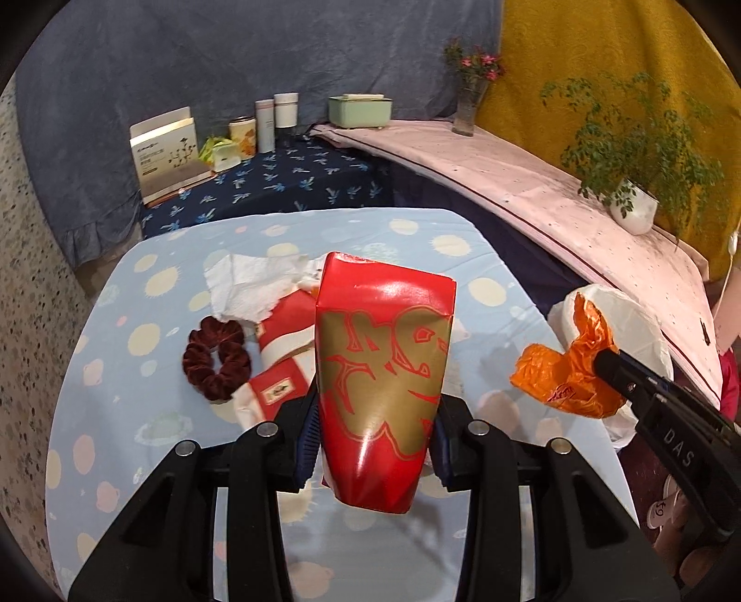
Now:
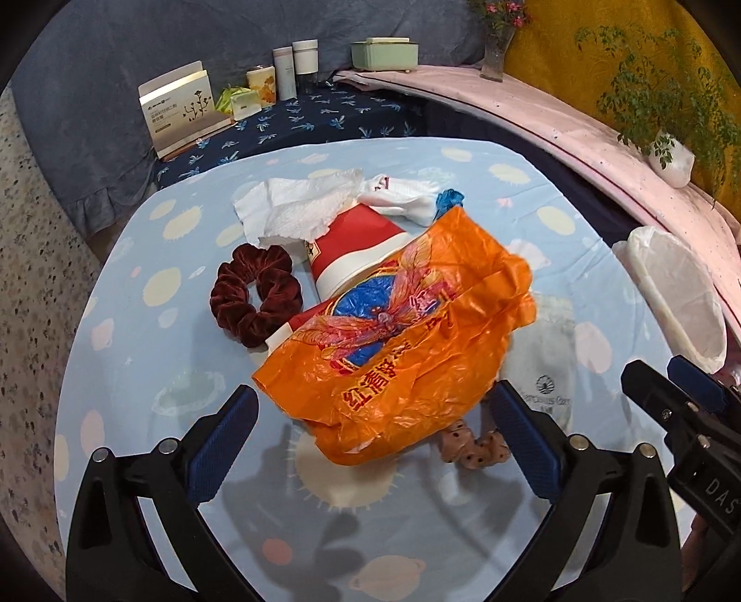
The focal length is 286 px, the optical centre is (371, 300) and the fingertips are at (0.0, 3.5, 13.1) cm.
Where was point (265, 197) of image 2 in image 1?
[229, 270]
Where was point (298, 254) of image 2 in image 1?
[251, 328]
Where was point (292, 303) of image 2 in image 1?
[242, 369]
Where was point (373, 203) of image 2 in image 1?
[310, 290]
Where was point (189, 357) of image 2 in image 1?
[165, 402]
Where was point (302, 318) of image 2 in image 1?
[256, 380]
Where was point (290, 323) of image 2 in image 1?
[249, 382]
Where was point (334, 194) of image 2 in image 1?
[279, 280]
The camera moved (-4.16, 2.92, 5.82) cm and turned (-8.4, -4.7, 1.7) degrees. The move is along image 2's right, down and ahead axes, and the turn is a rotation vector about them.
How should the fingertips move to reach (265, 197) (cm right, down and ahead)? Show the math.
Same point in image 1: (229, 270)
Lens distortion: too large to triangulate
Estimated depth ≈ 27.9 cm
Right of the camera ≈ -11.5 cm
Down from the camera ≈ -11.1 cm
Offset = (right, down, depth) - fingertips = (-11.5, -11.1, 27.9) - (0.0, 3.5, 13.1) = (-11.5, -14.6, 14.8) cm
If I closed now, would that point be between the fingertips? no
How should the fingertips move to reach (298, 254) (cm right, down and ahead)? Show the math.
Same point in image 1: (251, 328)
Lens distortion: too large to triangulate
Estimated depth ≈ 23.5 cm
Right of the camera ≈ -6.2 cm
Down from the camera ≈ -3.9 cm
Offset = (right, down, depth) - fingertips = (-6.2, -3.9, 23.5) - (0.0, 3.5, 13.1) = (-6.2, -7.4, 10.4) cm
If I closed now, would that point be between the fingertips? no
